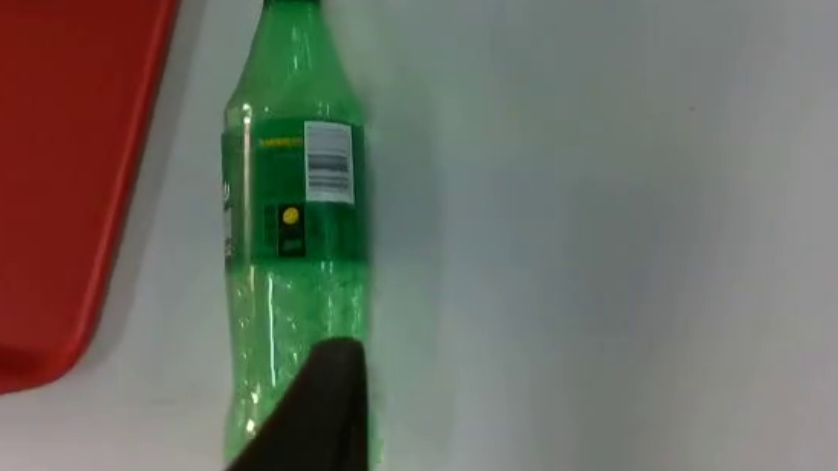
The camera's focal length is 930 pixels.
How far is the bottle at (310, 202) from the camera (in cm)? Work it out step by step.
True size ≈ 5.9 cm
Edge pixels: (224, 203), (366, 202)
Apparent size = √((366 - 224)² + (203 - 202)²) = 142 px
Depth = focal length · true size / apparent size = 930 · 5.9 / 142 = 38.6 cm
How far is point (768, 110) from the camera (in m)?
0.432
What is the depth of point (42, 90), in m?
0.451
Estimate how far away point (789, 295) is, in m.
0.414
